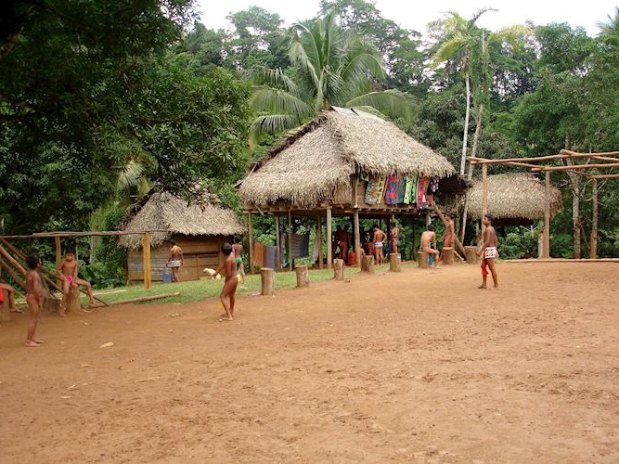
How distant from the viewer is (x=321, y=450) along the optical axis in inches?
156

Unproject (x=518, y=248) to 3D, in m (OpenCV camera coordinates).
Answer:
(8.87, 0.69, 25.86)

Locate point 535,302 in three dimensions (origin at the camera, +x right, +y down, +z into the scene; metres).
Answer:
(3.57, 1.11, 9.64)

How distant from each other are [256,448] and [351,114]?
18752 millimetres

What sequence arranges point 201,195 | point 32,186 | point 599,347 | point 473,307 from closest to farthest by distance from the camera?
1. point 599,347
2. point 473,307
3. point 201,195
4. point 32,186

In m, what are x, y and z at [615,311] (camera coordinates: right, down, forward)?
(4.22, 1.09, 8.38)

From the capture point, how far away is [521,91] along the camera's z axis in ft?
119

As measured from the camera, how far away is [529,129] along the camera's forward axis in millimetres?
24333

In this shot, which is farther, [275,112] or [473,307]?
[275,112]

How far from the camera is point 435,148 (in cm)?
2911

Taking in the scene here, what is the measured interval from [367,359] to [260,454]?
254cm

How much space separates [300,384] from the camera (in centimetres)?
553

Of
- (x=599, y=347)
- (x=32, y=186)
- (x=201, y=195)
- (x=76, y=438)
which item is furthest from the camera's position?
(x=32, y=186)

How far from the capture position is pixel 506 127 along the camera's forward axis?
3031 centimetres

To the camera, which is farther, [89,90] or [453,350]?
[89,90]

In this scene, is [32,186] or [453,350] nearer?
[453,350]

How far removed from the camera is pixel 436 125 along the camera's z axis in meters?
29.2

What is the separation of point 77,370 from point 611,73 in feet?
68.0

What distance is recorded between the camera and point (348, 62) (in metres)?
25.8

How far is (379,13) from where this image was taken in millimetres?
39464

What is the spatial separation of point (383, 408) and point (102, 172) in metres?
7.11

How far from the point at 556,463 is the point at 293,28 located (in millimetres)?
24854

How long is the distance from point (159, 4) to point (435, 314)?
6.18 m
